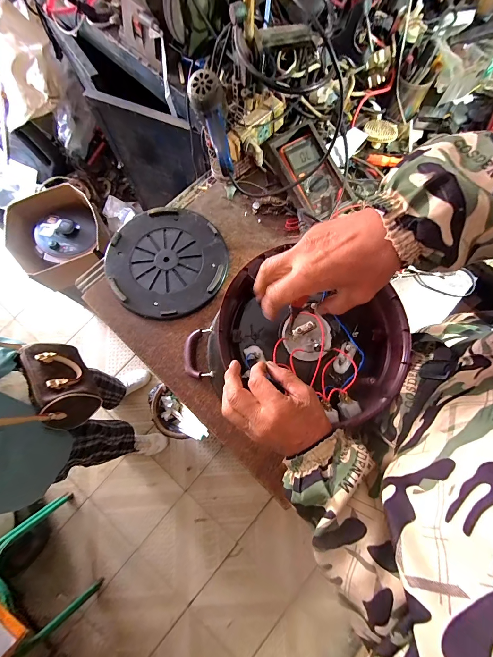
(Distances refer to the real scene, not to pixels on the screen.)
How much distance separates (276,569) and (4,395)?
3.749 feet

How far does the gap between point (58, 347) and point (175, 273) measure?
307 mm

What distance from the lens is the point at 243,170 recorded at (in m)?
0.687

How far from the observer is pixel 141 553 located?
1.103 meters

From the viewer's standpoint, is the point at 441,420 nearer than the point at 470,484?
No

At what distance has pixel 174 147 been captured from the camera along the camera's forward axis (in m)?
0.891

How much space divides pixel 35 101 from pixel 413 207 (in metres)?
1.643

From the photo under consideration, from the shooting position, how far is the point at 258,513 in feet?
3.809

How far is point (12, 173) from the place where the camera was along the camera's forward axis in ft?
4.919

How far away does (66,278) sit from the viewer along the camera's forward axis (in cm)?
119.5

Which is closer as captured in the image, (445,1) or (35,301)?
(445,1)

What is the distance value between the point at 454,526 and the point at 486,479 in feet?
0.129

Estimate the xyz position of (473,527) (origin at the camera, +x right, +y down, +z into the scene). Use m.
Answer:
(0.146, 0.129, 0.186)

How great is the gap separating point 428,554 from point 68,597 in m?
1.442

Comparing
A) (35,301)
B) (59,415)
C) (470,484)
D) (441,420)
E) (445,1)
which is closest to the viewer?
(470,484)

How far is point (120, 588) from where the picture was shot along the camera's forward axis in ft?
3.457

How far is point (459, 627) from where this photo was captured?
17.1 centimetres

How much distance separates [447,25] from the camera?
672 mm

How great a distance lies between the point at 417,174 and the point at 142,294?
1.692ft

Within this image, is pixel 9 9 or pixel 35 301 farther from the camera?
pixel 35 301

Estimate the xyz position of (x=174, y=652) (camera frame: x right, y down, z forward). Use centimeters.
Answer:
(-25.0, 113.3, 100.7)

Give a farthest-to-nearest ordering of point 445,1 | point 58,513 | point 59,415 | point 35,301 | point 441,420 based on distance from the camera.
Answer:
point 35,301, point 58,513, point 445,1, point 59,415, point 441,420

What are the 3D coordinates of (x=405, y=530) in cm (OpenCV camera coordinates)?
(11.9, 15.2, 21.7)
